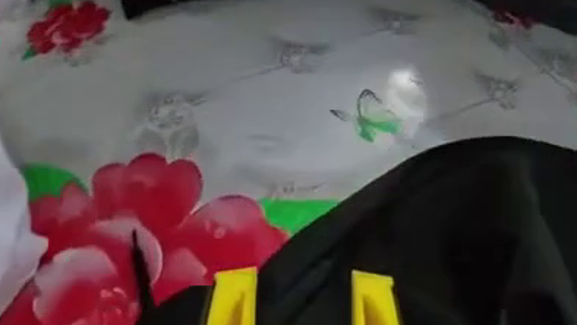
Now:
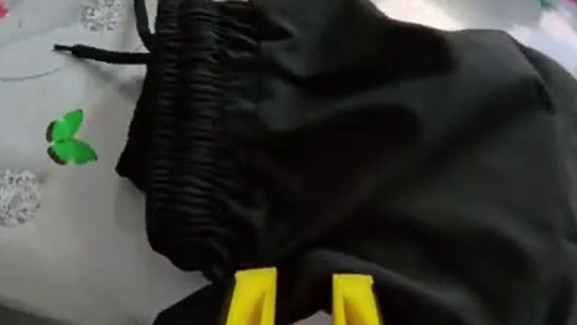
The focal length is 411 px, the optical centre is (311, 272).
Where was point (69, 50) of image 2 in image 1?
out of view
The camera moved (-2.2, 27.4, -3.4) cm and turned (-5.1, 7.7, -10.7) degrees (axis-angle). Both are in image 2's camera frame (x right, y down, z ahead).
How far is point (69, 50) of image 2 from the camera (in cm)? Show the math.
In image 1: out of view, so can't triangulate
Depth ≈ 21.0 cm
